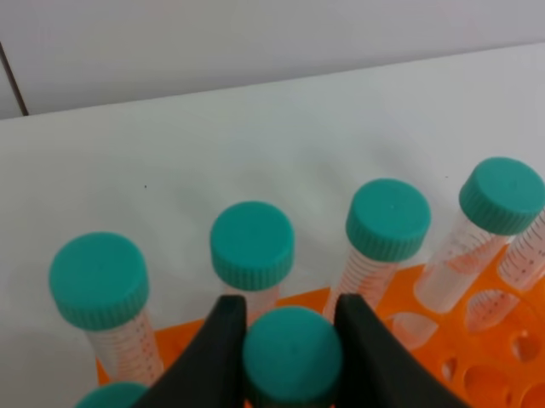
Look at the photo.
**Question:** Estimate the distance that separates point x=92, y=64 and point x=275, y=195. (in cm)
**Answer:** 14.4 centimetres

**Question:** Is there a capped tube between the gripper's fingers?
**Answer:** Yes, there is.

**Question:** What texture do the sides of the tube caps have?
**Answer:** The sides of the caps have fine vertical ridges.

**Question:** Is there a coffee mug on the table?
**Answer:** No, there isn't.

**Question:** Quick one: depth of the test tube near x=292, y=356? (in cm)
**Answer:** 10.2 centimetres

**Question:** Given 65 centimetres, is point x=514, y=103 nearer the camera than that?
**Answer:** yep

**Question:** Estimate the real-world distance between the test tube near x=292, y=356 and point x=514, y=103. (in cm)
**Answer:** 30.8 centimetres

